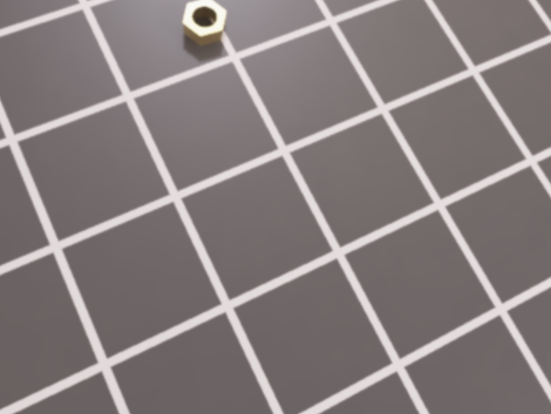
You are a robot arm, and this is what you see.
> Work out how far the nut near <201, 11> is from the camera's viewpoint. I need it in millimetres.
Roughly 253 millimetres
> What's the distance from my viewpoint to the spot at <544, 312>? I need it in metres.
Roughly 0.232 metres
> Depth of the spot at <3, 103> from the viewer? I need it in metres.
Roughly 0.239 metres
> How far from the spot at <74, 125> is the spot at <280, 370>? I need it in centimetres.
Roughly 9.9 centimetres
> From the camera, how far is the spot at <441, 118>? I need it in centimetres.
Roughly 25.2 centimetres
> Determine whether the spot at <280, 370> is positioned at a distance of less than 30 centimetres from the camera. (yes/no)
Yes
